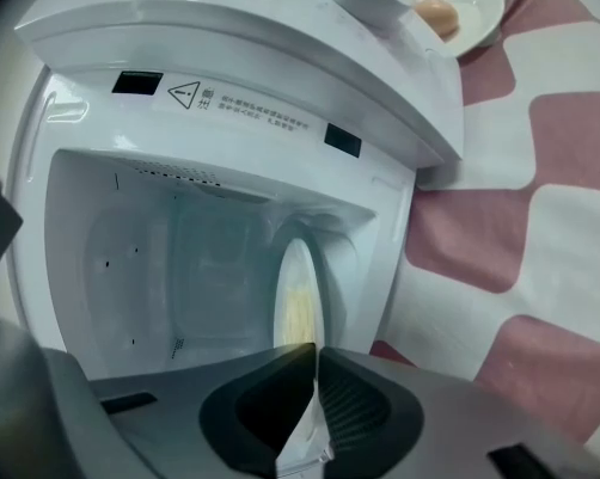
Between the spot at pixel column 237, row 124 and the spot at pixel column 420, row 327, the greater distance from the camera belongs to the spot at pixel column 420, row 327.
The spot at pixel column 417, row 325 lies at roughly 10 centimetres from the camera.
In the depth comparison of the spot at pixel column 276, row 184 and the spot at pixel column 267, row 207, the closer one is the spot at pixel column 276, row 184.
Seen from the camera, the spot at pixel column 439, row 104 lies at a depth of 7 centimetres.
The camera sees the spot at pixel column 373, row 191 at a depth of 10 centimetres.
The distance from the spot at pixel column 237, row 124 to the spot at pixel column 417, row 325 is 16 centimetres.
